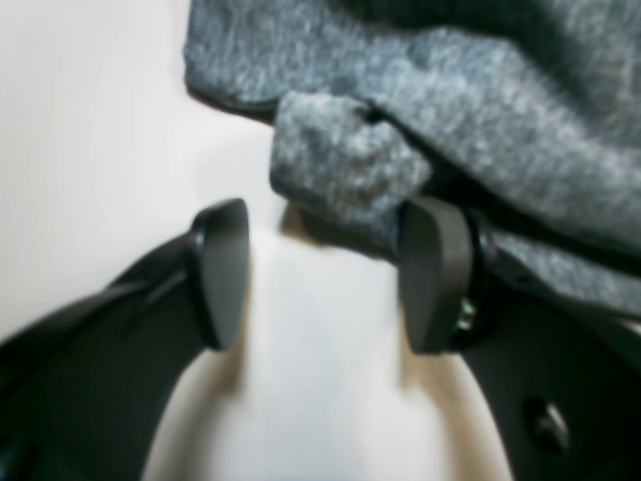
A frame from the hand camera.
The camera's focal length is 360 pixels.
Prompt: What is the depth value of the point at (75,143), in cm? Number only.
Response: 16.4

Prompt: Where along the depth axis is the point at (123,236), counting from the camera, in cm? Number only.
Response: 15.1

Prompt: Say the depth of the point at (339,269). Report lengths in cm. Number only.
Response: 13.1

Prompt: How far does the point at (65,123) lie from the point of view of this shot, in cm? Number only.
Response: 16.6

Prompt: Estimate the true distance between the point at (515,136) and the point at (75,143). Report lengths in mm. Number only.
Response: 177

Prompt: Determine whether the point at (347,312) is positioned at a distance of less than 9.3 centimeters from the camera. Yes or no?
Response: no

